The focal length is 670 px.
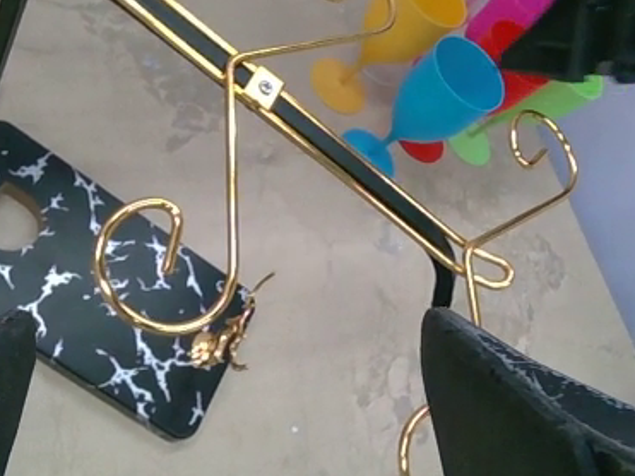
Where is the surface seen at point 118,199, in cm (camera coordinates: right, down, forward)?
(-16.3, -3.2, 53.5)

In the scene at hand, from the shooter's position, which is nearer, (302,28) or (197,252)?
(197,252)

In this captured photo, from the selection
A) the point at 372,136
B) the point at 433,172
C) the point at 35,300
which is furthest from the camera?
the point at 433,172

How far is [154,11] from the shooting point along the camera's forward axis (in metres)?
0.282

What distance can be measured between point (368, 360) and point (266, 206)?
0.175 metres

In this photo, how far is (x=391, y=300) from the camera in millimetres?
683

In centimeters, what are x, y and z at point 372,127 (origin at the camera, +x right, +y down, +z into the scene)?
(6.2, -12.7, 76.9)

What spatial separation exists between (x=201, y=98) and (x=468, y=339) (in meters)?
0.564

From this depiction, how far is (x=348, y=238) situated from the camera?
0.684 meters

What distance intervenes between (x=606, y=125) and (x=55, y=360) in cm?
77.2

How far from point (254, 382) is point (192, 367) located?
0.067m

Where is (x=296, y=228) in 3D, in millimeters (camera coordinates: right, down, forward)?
(-21, -9, 651)

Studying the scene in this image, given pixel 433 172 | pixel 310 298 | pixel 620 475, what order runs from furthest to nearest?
pixel 433 172 → pixel 310 298 → pixel 620 475

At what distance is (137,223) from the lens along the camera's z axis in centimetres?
53.6

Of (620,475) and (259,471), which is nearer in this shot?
(620,475)

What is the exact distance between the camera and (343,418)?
1.960 ft

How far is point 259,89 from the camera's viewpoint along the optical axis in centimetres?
29.8

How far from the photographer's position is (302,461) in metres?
0.560

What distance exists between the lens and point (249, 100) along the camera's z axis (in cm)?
29.7

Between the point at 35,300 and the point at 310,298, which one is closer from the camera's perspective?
the point at 35,300

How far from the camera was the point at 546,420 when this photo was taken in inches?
3.53

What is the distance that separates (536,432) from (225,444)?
1.530 feet

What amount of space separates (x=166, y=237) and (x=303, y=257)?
14.8cm
